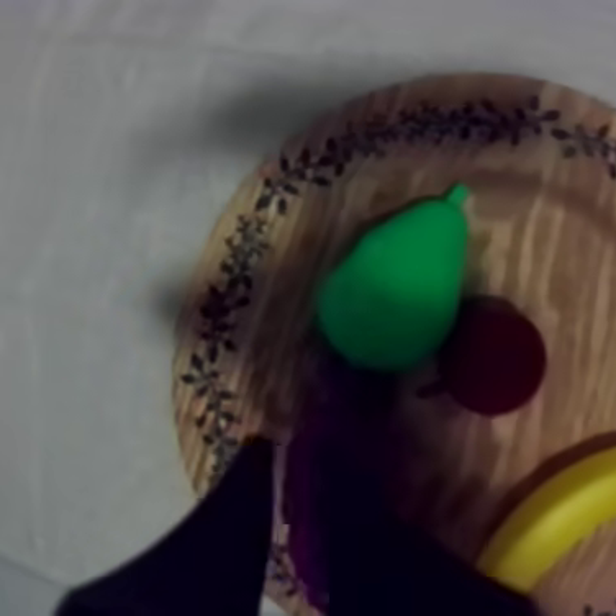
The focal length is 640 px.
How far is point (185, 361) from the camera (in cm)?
31.8
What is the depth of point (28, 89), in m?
0.34
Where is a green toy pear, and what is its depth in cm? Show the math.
Pixel: (389, 292)
Opposite edges: (344, 357), (464, 216)
Apparent span = √((464 - 344)² + (357 - 216)²) = 185 px
True span ≈ 8.1 cm
Depth = focal length × true span / apparent span = 640 × 8.1 / 185 = 28.0 cm
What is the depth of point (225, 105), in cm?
31.8
